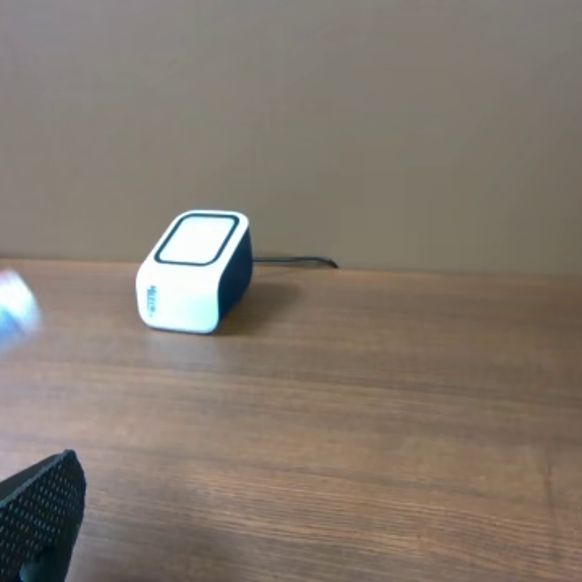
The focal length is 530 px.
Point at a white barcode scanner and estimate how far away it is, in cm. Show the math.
Location: (196, 269)
Edges: (138, 271), (251, 271)
Apparent size = 251 - 138 = 113 px
Physical size ≈ 11.2 cm
Distance = focal length · physical size / apparent size = 530 · 11.2 / 113 = 52.5 cm
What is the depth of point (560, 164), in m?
0.55
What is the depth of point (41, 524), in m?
0.08
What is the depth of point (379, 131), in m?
0.56
